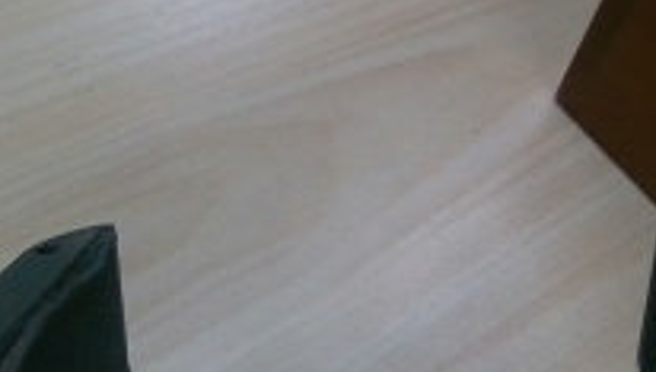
**Question:** Please report the distance between the lens and the spot at pixel 170,284. Roughly is fine.
**Answer:** 0.14 m.

**Question:** What's the distance to the spot at pixel 39,357 from the camera position? Roughly is fine.
**Answer:** 0.07 m.

**Question:** Now find how far the spot at pixel 511,310 is from the spot at pixel 313,243. Roughly is fine.
**Answer:** 0.04 m.

